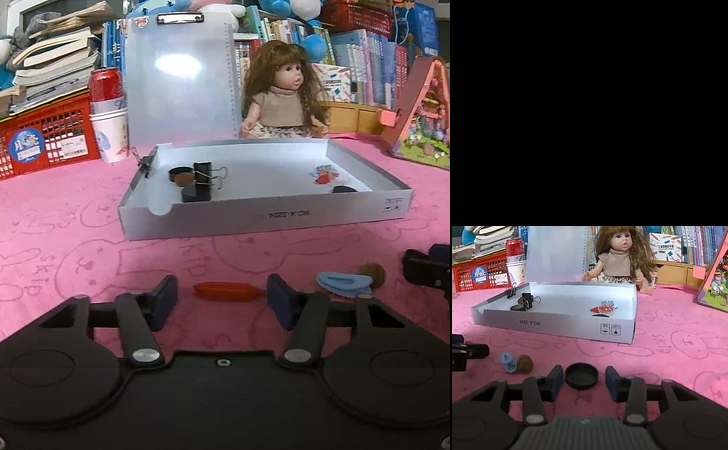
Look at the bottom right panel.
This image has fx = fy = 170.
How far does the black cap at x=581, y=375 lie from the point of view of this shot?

0.158 m.

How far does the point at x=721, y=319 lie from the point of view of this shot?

0.299 m.

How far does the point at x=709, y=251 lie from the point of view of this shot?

0.476 m.

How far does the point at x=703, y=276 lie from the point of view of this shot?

0.375 m.

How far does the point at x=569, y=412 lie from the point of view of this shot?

0.136 m.

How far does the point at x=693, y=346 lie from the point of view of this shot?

0.218 m.

